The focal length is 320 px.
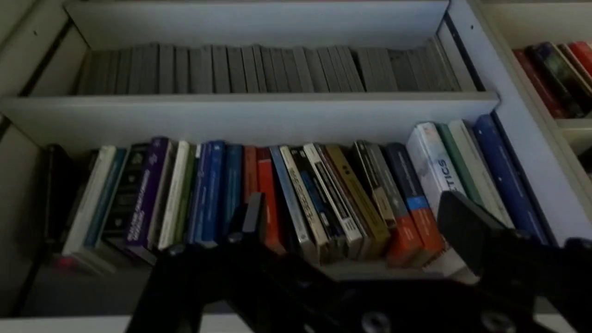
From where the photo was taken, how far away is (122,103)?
23.35 inches

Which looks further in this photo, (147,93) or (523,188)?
(147,93)

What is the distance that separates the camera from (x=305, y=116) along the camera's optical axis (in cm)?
62.6

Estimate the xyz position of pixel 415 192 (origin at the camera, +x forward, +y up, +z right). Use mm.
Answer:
(634, -53, 248)

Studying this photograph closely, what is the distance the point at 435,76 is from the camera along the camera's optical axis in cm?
74.8

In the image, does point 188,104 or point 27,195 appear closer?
point 188,104

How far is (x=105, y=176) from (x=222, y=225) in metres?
0.28

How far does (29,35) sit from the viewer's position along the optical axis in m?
0.65

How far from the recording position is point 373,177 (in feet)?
2.13

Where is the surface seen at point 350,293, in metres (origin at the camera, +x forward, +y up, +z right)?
(0.081, -0.033, 0.015)

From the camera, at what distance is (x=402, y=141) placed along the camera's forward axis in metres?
0.70

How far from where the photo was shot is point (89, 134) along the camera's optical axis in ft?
2.17

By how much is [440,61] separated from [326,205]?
0.45 meters

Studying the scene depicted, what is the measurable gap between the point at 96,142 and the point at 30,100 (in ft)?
0.43

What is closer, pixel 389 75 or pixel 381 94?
pixel 381 94

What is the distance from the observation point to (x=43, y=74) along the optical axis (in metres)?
0.68

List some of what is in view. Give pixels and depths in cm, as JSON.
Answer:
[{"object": "coloured books", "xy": [294, 203], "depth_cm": 62.9}]

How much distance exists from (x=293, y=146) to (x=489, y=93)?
395 mm
